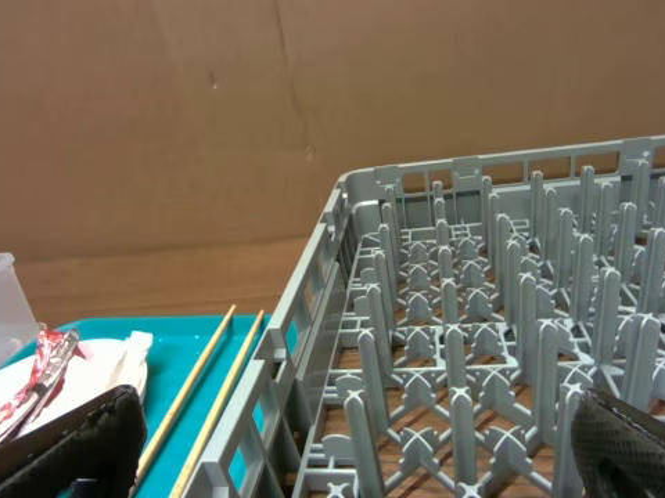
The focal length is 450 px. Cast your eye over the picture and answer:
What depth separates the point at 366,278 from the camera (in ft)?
1.519

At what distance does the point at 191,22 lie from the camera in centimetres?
54.5

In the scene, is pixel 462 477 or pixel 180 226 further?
pixel 180 226

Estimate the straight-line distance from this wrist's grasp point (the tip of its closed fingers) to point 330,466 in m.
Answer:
0.212

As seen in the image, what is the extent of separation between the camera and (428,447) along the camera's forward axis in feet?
0.857

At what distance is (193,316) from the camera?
1.526 feet

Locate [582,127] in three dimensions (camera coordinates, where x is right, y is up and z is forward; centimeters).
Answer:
(29.7, 14.4, 51.5)

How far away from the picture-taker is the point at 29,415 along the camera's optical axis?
0.358m

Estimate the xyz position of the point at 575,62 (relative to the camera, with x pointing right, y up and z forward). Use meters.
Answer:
(0.275, 0.210, 0.488)

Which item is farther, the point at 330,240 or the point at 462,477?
the point at 330,240

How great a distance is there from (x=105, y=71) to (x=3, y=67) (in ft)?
0.484

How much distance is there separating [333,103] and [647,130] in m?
0.374

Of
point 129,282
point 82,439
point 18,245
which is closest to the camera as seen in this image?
point 82,439

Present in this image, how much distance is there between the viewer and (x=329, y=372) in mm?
355

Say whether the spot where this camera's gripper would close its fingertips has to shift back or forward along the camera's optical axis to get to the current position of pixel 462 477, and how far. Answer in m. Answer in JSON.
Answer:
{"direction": "forward", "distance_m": 0.137}

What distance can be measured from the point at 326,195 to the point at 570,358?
37.3 centimetres

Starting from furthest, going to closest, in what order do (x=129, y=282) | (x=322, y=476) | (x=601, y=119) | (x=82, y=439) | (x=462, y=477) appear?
(x=129, y=282) → (x=601, y=119) → (x=322, y=476) → (x=462, y=477) → (x=82, y=439)

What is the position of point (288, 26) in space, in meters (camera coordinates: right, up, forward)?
(-0.050, 0.261, 0.528)

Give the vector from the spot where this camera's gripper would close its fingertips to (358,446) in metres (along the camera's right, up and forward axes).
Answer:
(0.009, -0.068, 0.138)

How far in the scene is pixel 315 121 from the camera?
57.1cm

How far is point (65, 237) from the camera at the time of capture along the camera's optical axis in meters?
0.725

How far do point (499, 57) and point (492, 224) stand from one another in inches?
7.65

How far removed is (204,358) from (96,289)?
0.994ft

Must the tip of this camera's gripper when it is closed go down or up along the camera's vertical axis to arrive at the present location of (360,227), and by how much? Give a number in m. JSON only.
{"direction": "up", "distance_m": 0.061}

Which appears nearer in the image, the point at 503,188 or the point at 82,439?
the point at 82,439

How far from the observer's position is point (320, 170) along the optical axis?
0.599 metres

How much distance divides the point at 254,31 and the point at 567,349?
47.8 centimetres
